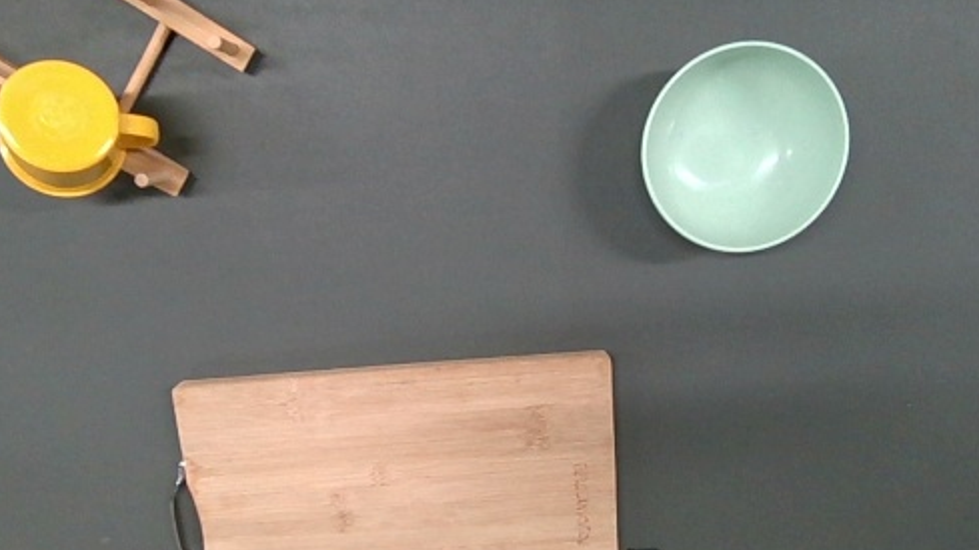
Would the yellow cup survive a crop that discards the right half of the image? Yes.
Using clock directions with 12 straight ahead, is the yellow cup nearer 9 o'clock or 3 o'clock for someone behind the camera facing the same way? 9 o'clock.
